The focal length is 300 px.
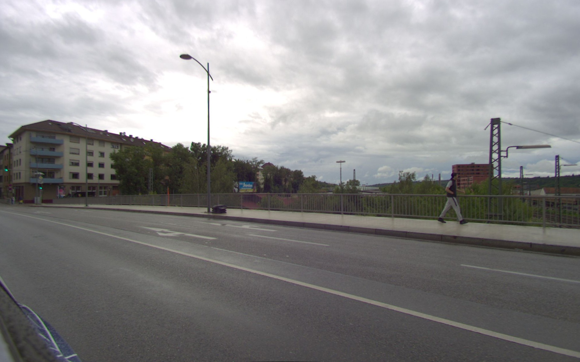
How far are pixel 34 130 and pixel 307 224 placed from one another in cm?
7989

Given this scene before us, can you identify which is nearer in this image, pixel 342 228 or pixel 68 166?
pixel 342 228

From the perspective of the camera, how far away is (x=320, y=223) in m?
11.5

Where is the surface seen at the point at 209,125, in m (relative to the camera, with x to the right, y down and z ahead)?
(-4.47, -3.10, 17.62)

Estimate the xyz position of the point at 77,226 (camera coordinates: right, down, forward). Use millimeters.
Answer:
(-8378, 1804, 12138)

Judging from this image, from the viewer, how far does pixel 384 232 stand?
9.83 meters

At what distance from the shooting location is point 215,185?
3552 centimetres

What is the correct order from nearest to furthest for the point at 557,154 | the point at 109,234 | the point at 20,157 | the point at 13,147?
the point at 109,234 → the point at 557,154 → the point at 20,157 → the point at 13,147

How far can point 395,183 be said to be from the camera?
4321 centimetres

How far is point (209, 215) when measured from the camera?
1631cm

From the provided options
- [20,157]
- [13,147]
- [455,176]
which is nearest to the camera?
[455,176]

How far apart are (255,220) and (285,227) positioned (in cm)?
285

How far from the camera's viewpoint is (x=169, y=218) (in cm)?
1655

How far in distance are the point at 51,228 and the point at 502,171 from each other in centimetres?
2122

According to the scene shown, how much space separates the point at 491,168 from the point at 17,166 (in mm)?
96442

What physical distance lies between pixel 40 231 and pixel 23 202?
7411 centimetres

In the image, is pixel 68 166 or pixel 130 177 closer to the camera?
pixel 130 177

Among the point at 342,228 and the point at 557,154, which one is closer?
the point at 342,228

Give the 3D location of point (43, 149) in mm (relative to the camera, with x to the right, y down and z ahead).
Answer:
(-55446, -6718, 69041)

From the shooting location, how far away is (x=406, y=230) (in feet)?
30.8

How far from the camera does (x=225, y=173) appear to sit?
3812cm

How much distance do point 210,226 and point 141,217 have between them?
6.89 m

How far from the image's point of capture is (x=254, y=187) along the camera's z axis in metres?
61.5
